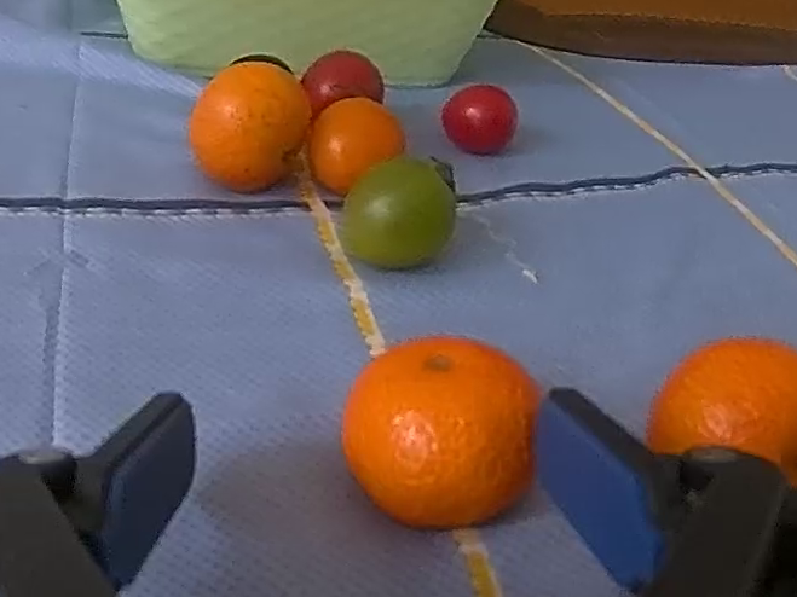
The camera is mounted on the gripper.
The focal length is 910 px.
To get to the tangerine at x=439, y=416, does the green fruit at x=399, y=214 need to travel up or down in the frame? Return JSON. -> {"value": "down"}
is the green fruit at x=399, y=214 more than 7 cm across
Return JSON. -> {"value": false}
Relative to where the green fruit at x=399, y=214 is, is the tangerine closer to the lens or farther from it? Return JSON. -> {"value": "closer"}
